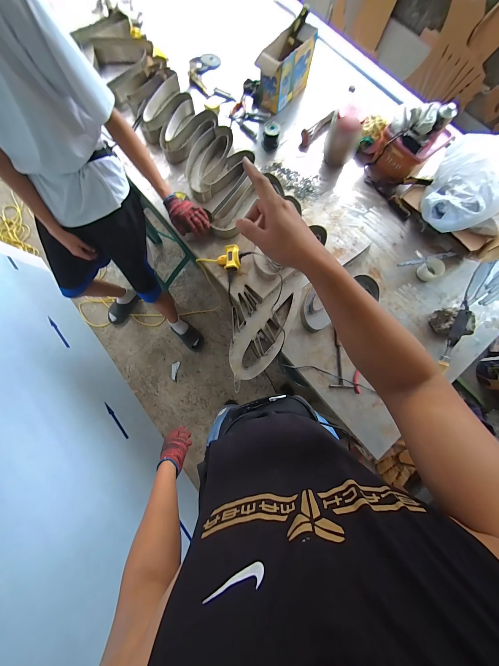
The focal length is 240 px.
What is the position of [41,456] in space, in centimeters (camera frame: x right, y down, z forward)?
(-67.7, 40.2, 77.1)

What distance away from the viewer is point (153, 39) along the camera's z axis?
3.620ft

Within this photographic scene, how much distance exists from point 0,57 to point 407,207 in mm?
1234

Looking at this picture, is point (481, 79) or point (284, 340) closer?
point (284, 340)

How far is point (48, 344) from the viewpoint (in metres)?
1.173

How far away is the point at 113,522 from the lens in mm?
820

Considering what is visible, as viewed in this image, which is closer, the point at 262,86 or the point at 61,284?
the point at 262,86

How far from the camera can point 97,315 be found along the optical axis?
5.235 ft

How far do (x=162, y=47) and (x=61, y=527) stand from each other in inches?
76.62

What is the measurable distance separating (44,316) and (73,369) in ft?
1.189

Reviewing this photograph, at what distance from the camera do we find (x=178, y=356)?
1.545m

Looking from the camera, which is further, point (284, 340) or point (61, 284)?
point (61, 284)

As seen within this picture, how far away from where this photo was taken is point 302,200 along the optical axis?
93.3cm

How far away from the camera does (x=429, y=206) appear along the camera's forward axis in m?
0.810

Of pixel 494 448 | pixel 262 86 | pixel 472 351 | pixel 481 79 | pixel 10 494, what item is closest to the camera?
pixel 494 448

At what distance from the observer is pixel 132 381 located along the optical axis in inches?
59.37

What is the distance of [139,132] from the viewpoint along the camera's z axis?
0.993 m

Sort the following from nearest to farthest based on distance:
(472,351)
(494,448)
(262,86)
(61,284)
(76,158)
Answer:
(494,448)
(76,158)
(472,351)
(262,86)
(61,284)

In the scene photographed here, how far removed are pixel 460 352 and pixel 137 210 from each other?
1315 millimetres

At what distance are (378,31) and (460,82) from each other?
60.8 centimetres

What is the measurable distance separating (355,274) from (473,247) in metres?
0.439

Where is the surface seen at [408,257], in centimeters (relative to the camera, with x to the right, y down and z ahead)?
(59.1, -28.0, 87.9)

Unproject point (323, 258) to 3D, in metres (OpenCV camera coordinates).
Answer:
(0.100, -0.101, 0.322)
